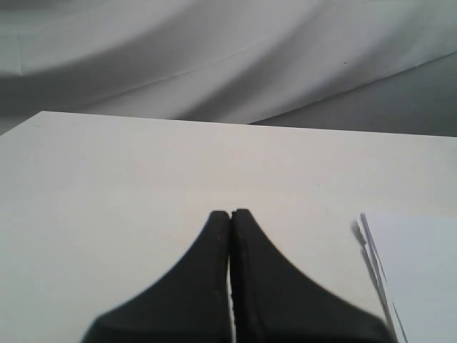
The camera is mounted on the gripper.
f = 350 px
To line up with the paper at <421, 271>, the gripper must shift right.
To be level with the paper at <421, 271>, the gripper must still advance 0.18 m.
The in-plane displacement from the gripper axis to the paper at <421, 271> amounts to 0.18 m right and 0.15 m down.
